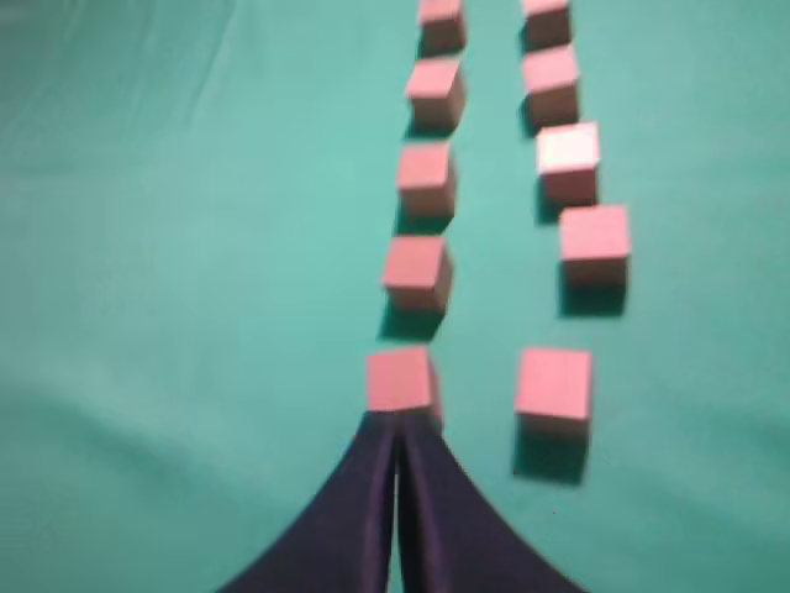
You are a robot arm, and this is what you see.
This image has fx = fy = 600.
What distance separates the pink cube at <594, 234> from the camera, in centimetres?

That's 29.6 centimetres.

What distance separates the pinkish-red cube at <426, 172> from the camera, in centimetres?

That's 35.3 centimetres.

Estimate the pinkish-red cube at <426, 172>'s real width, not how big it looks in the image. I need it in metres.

Roughly 0.035 metres.

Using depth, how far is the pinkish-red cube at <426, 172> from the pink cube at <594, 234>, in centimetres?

I get 10.5 centimetres.

